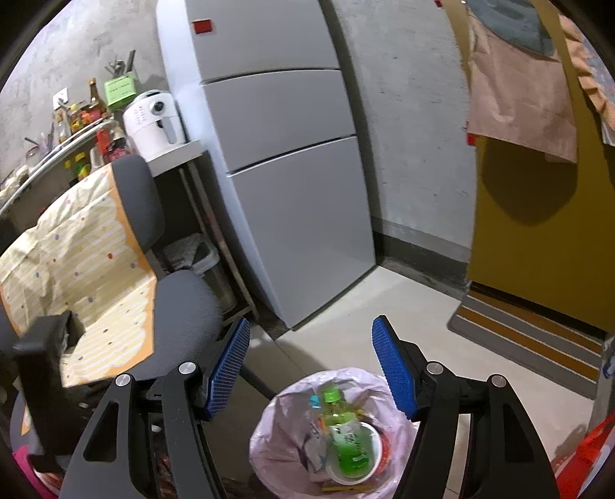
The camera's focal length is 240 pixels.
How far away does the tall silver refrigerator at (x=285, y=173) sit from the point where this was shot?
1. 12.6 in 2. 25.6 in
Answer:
2
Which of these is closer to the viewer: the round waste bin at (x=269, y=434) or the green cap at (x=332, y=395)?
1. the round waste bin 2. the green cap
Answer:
1
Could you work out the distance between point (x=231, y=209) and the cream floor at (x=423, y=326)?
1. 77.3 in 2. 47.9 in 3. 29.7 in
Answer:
3
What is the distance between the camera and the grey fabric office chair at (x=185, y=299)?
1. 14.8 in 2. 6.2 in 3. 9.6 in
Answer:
1
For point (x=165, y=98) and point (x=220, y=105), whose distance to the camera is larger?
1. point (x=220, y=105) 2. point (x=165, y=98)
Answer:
2
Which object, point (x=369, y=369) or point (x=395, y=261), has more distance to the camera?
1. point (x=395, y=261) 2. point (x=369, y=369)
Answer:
1
